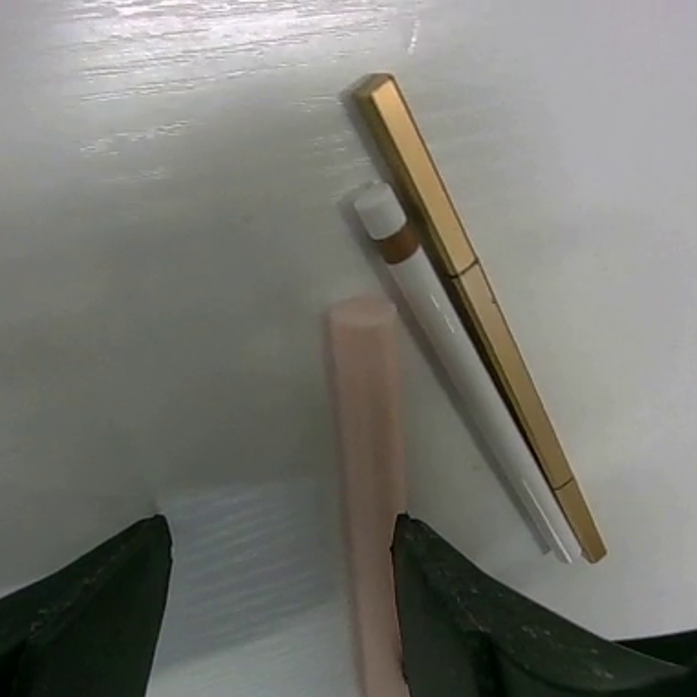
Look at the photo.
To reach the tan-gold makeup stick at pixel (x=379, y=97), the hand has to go right.
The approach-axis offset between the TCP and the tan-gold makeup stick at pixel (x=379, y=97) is 38 mm.
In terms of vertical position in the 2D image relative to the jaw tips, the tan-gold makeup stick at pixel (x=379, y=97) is further up.
